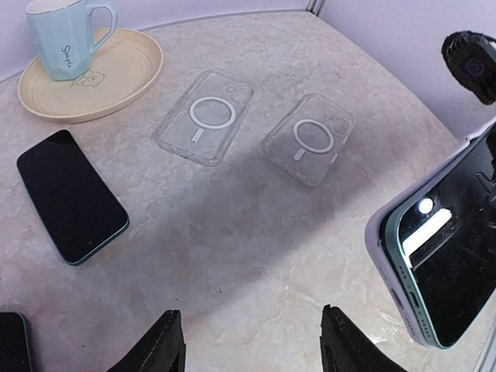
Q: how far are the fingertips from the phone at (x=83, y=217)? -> Measured from the fingertips, the phone at (x=83, y=217) is 0.187 meters away.
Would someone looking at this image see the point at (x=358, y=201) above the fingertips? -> Yes.
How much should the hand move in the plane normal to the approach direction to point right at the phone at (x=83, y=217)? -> The alignment correction needed for the phone at (x=83, y=217) in the end effector's frame is 0.145 meters left and 0.029 meters down.
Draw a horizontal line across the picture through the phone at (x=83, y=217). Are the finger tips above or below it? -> The finger tips appear below the phone at (x=83, y=217) in the picture.
